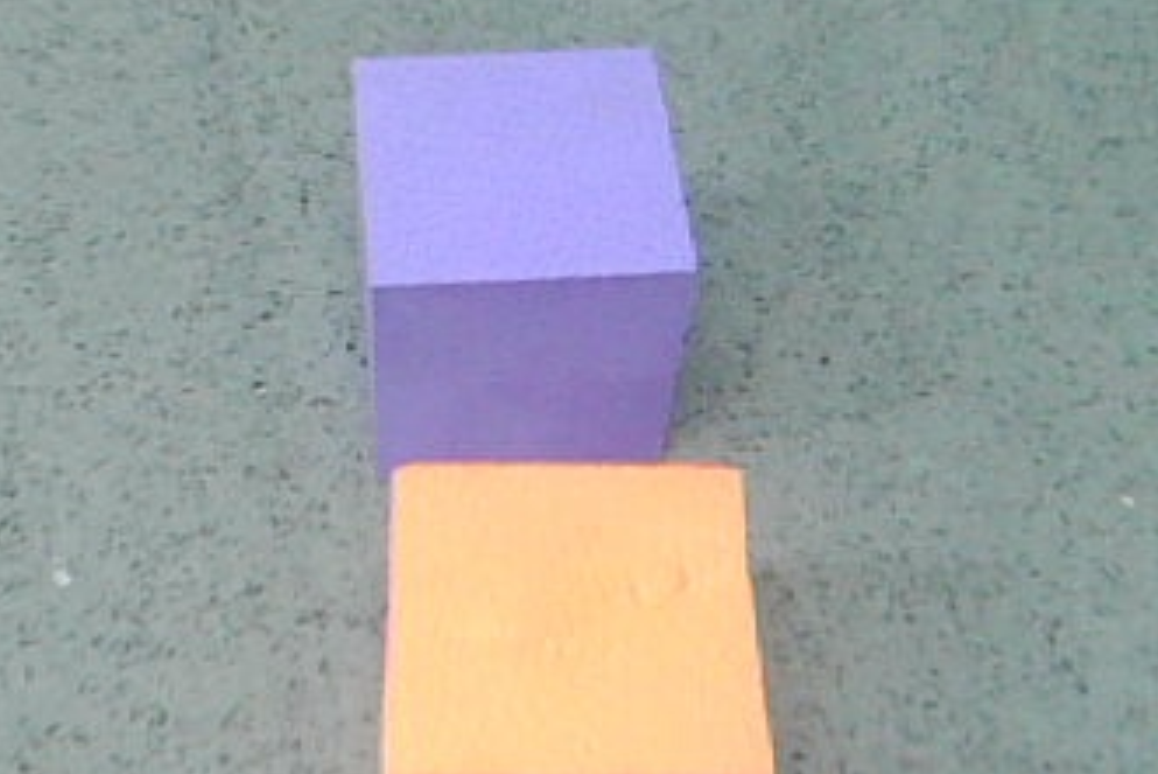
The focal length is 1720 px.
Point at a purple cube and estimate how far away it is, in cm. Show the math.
Location: (530, 257)
Edges: (368, 265), (693, 252)
Size in pixels = sqrt((693 - 368)**2 + (265 - 252)**2) = 325 px
Actual size ~ 5.9 cm
Depth = focal length * actual size / size in pixels = 1720 * 5.9 / 325 = 31.2 cm
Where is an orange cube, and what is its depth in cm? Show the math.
Location: (579, 702)
Edges: (386, 698), (764, 698)
Size in pixels = 764 - 386 = 378 px
Actual size ~ 5.8 cm
Depth = focal length * actual size / size in pixels = 1720 * 5.8 / 378 = 26.4 cm
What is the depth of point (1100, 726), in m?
0.332
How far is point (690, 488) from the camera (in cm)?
28.3
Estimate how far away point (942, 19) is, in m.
0.440
